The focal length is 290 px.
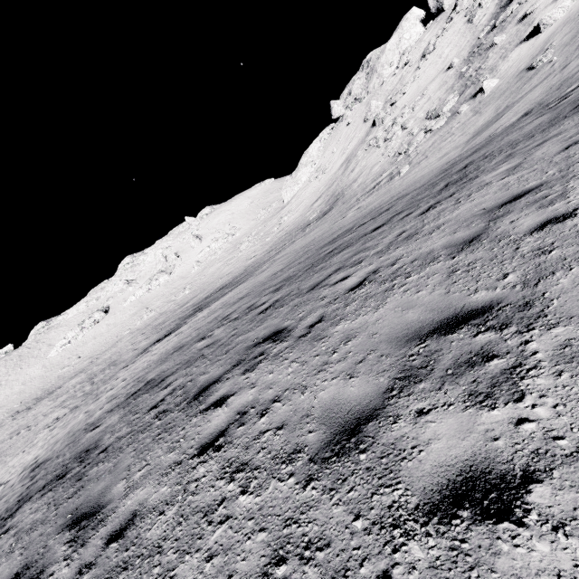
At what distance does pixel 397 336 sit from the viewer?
373 cm

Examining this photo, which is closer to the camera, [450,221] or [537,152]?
[450,221]

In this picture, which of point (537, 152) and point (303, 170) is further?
point (303, 170)

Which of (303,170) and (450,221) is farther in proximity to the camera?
(303,170)

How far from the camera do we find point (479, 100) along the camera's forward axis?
19.4 meters

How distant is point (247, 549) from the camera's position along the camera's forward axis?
229 cm

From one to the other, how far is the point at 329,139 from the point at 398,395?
58.6 metres

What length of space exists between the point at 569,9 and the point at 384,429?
26.9m

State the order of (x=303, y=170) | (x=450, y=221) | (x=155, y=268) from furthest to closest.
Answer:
(x=155, y=268), (x=303, y=170), (x=450, y=221)

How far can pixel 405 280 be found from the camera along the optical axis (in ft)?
16.9

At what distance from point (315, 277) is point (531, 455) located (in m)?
7.88

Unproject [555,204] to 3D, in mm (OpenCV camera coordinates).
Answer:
(4120, -1308, 4477)

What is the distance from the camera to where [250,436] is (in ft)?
11.9

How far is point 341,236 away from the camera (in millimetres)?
14102

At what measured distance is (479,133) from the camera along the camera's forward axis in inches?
593

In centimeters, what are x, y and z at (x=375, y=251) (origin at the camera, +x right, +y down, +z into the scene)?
(236, -103, 791)

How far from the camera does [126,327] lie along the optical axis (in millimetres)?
51312

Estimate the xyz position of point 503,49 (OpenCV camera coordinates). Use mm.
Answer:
(15209, -17073, 20578)

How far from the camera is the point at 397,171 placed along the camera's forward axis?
22281mm

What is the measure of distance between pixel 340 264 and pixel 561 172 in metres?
5.19

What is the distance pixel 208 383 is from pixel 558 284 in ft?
19.5

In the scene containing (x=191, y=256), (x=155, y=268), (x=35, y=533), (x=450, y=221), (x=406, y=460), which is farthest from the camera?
(x=155, y=268)

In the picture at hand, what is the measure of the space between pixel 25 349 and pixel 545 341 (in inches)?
3298
